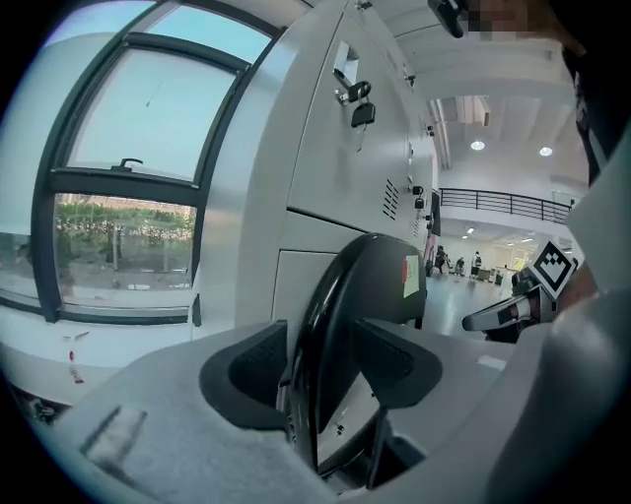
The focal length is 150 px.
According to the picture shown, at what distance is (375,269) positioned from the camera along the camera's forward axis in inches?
5.32

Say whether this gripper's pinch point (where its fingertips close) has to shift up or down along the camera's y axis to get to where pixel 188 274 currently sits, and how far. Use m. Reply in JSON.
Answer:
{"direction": "down", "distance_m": 0.092}

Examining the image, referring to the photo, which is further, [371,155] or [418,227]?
[418,227]

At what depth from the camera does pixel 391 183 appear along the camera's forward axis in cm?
23.3

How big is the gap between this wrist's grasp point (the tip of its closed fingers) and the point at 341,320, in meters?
0.026

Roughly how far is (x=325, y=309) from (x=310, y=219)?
76 mm

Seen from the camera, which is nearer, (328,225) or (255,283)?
(255,283)

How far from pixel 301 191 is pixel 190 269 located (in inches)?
33.29

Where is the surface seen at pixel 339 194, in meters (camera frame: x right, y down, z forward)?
(0.020, -0.051, 0.139)

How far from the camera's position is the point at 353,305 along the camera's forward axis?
13.5 centimetres

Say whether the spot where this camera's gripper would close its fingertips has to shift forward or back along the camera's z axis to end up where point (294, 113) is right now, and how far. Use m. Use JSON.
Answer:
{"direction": "back", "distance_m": 0.021}

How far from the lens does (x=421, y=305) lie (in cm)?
23.7

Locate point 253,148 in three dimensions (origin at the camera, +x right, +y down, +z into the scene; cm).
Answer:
(-4.3, -6.6, 8.4)

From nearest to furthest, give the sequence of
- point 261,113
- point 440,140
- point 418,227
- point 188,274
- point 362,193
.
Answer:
1. point 261,113
2. point 362,193
3. point 418,227
4. point 188,274
5. point 440,140

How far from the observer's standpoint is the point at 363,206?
17.4cm

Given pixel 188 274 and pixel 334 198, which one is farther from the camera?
pixel 188 274

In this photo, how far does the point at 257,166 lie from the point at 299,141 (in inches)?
1.60

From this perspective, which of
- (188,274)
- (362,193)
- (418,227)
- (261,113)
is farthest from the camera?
(188,274)

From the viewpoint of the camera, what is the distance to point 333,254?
0.146 metres

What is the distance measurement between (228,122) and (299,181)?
838mm

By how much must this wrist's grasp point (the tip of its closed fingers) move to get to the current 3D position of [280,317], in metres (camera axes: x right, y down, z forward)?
(-0.039, 0.004, 0.002)

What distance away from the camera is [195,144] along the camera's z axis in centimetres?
50.3

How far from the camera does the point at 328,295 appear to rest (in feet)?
0.405

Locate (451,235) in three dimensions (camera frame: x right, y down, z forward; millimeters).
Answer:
(6260, -507, 5677)

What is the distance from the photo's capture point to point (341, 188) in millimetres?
139

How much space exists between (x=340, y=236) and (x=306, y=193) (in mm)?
59

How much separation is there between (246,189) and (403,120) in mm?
405
